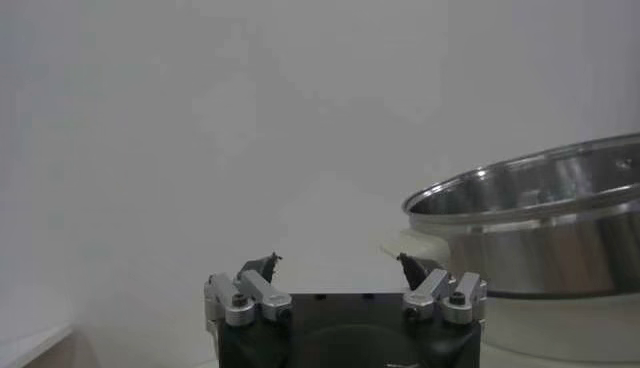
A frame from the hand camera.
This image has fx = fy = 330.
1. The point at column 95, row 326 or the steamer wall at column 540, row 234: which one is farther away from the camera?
point at column 95, row 326
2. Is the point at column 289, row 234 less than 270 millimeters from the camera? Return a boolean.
false
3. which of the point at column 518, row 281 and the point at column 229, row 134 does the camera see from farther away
point at column 229, row 134
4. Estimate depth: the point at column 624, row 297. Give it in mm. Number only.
219
